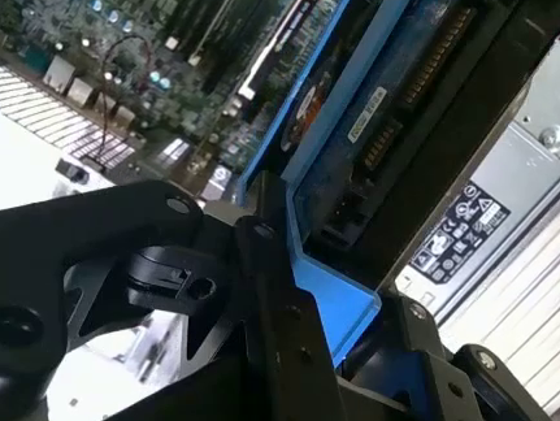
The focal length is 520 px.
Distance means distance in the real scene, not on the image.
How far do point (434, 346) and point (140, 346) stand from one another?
0.47m

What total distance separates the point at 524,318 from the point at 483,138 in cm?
47.2

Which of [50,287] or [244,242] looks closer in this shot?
[50,287]

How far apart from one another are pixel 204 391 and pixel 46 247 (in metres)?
0.03

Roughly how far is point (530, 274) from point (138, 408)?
1.677ft

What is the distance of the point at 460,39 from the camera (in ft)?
0.38

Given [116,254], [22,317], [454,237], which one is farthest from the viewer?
[454,237]

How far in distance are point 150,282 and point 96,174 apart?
0.22m

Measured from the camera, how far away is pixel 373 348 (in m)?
0.12

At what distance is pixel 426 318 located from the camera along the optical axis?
122 millimetres

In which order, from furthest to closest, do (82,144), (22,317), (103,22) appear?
(103,22)
(82,144)
(22,317)

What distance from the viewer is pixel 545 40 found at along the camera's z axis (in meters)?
0.11

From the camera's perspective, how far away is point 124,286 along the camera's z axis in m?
0.10

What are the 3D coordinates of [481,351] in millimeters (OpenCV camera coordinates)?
(46, 32, 113)

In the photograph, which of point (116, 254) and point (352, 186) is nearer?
point (116, 254)

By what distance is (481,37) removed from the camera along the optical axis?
11.3 centimetres

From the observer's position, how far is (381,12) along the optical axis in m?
0.15

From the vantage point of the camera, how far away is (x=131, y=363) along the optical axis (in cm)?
53.6

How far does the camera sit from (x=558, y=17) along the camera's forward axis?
110 mm

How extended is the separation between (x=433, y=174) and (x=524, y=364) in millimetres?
510

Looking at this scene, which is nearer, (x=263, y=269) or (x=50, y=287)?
(x=50, y=287)

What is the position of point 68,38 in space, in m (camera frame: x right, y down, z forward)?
(-0.167, -0.135, 0.420)

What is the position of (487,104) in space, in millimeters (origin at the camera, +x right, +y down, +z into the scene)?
(46, -24, 114)
